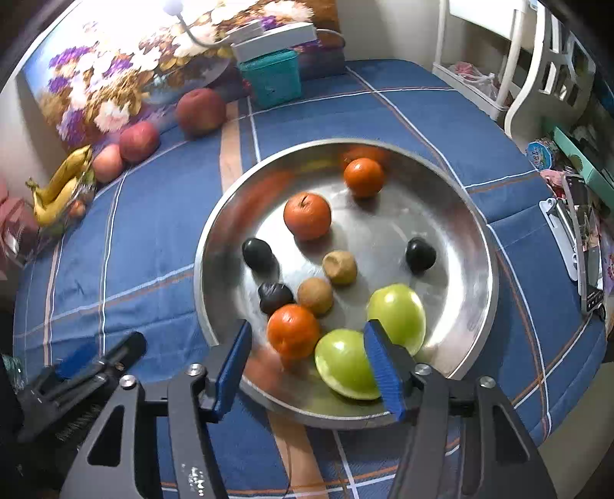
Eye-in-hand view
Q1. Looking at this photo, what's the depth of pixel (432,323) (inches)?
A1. From the lens, pixel (432,323) is about 6.3 inches away.

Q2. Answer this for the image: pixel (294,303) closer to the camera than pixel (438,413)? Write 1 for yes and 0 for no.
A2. 0

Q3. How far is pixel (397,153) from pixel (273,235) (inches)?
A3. The distance from pixel (397,153) to pixel (273,235) is 5.5 inches.

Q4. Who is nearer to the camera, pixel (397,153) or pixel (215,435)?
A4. Measured from the camera, the closer of pixel (397,153) and pixel (215,435) is pixel (215,435).

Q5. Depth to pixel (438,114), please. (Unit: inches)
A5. From the viewpoint of this photo, pixel (438,114) is 10.2 inches away.

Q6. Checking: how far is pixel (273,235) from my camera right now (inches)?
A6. Measured from the camera, pixel (273,235) is 8.2 inches away.

